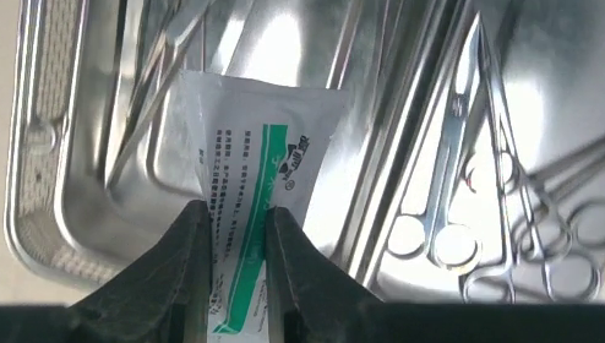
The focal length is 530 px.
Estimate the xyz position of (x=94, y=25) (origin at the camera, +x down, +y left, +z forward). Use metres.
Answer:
(-0.079, 0.112, 0.272)

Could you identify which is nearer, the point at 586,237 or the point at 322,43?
the point at 322,43

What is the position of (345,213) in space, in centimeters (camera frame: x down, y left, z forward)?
(2.3, -2.3, 30.2)

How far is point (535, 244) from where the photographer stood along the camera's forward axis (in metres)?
0.297

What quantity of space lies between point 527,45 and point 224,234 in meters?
0.197

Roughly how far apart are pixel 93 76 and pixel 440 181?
19.8 cm

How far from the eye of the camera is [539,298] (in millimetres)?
305

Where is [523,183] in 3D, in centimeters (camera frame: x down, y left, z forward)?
(0.6, -11.4, 28.7)

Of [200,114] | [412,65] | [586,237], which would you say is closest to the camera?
[200,114]

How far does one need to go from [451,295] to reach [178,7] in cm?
22.0

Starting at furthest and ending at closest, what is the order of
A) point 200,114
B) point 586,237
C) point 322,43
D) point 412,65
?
1. point 586,237
2. point 322,43
3. point 412,65
4. point 200,114

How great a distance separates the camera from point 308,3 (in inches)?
10.52

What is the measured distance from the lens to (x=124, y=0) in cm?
27.3

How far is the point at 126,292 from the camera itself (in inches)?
3.23

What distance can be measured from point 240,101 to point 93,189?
0.661 feet

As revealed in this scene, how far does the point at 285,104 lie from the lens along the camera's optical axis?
13.4cm

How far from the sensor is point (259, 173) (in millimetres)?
137

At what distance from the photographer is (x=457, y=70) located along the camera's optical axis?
27.3cm

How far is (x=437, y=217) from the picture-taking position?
297mm

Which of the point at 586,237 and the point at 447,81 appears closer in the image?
the point at 447,81

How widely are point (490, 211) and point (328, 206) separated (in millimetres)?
85

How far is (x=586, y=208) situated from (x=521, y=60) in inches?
3.37

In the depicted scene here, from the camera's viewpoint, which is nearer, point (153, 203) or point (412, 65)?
point (412, 65)
